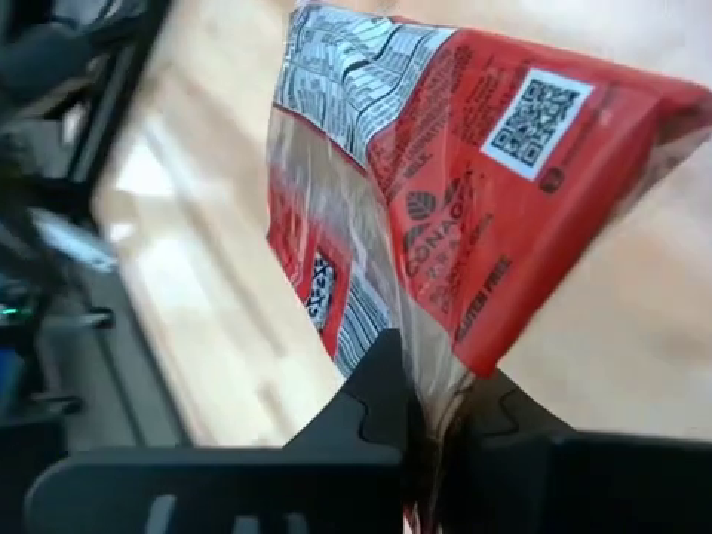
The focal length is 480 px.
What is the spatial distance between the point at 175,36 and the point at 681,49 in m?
0.510

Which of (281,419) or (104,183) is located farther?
(104,183)

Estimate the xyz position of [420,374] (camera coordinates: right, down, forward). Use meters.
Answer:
(0.011, 0.018, 0.083)

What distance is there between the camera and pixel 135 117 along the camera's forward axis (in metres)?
0.602

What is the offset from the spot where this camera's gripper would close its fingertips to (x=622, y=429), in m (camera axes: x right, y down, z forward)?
(0.114, 0.057, 0.114)

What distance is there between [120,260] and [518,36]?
0.513m

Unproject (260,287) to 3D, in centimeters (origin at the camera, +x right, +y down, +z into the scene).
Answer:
(-8.1, 1.7, 40.6)

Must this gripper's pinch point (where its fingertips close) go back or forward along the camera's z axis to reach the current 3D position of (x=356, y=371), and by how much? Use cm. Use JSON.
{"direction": "back", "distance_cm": 2.7}

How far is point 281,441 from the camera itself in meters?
0.373

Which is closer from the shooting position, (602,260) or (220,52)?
(602,260)

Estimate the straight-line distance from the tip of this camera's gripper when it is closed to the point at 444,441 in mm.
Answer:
38

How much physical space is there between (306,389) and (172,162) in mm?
311

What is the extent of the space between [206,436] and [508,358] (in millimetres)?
301

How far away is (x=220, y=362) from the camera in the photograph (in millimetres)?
435

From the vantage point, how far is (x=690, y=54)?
0.721 ft

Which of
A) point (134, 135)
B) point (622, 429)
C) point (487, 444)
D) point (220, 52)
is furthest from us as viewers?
point (134, 135)

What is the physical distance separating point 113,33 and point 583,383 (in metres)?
0.602

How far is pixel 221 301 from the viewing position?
44.2 cm

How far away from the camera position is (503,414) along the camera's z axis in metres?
0.067

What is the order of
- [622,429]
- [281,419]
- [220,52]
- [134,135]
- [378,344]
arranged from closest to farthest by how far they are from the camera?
[378,344] < [622,429] < [281,419] < [220,52] < [134,135]

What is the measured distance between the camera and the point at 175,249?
1.658 feet

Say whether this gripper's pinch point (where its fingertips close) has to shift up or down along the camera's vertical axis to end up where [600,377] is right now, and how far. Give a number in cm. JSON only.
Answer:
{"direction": "down", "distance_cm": 3.4}

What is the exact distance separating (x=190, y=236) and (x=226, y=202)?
66 millimetres

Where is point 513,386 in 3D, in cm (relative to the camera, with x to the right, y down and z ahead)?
(2.5, 1.9, 7.6)

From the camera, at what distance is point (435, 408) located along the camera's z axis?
0.246ft

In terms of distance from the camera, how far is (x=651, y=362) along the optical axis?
0.218 m

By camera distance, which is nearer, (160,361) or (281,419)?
(281,419)
